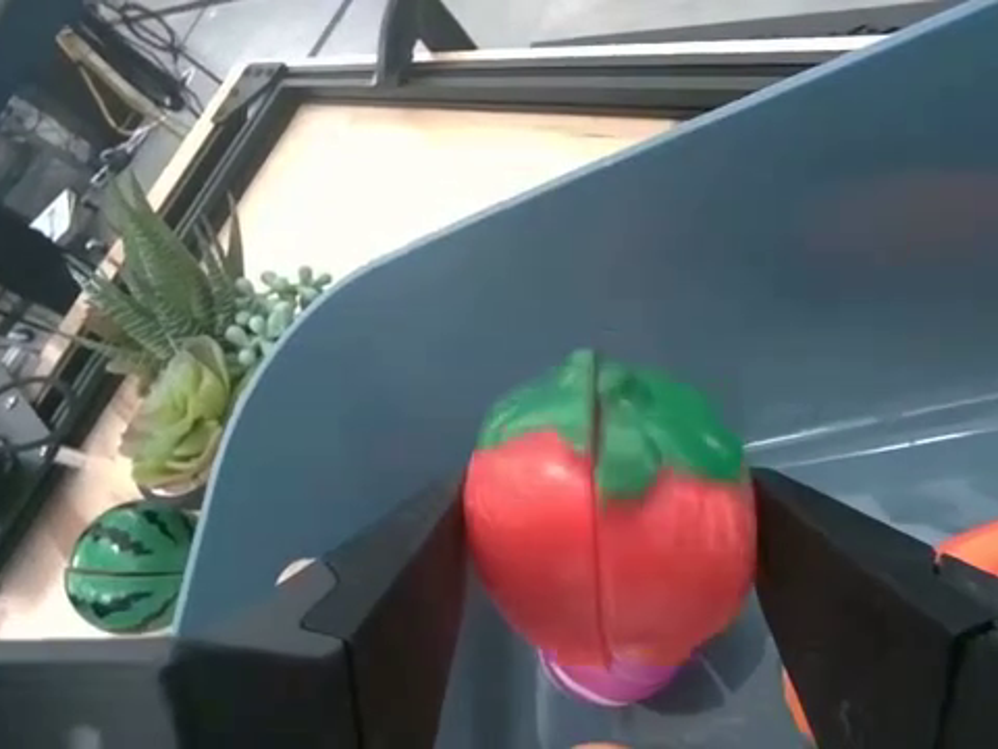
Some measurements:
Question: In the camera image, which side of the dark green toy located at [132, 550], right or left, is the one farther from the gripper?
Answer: left

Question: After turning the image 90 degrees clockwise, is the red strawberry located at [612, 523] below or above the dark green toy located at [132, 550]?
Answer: below

